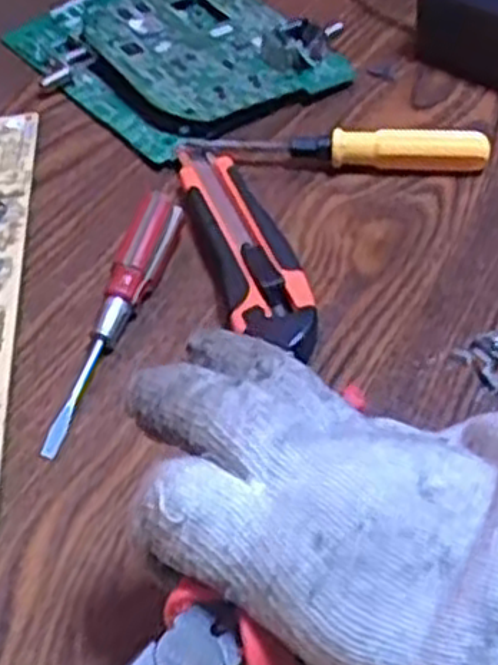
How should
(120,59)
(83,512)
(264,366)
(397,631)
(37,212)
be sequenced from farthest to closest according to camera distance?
(120,59) → (37,212) → (83,512) → (264,366) → (397,631)

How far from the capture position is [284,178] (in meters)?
0.517

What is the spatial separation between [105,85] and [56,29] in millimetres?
82

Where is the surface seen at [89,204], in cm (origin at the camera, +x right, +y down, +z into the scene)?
(-8.6, -6.9, 51.6)

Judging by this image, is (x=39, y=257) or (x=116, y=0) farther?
(x=116, y=0)

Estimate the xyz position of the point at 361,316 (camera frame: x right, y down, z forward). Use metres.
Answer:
(0.052, -0.008, 0.451)

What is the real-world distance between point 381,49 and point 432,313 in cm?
20.4

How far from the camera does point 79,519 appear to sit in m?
0.392

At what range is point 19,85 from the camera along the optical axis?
596mm

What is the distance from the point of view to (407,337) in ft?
1.445

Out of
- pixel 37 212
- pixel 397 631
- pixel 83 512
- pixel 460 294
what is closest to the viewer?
pixel 397 631

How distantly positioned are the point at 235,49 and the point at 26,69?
0.446 feet

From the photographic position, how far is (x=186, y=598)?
239mm

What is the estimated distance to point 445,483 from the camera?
230mm

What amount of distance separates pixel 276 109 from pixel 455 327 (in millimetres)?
186

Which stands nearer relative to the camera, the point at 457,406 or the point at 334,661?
the point at 334,661

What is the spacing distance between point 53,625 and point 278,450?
0.167 metres

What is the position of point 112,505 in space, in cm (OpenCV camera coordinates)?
(-5.5, 6.9, 39.6)

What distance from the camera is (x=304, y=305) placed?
0.438 m

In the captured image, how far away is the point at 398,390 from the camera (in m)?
0.417

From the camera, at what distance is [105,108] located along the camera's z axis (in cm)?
56.6

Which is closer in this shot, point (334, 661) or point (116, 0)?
point (334, 661)

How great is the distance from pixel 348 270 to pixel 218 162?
0.329 ft
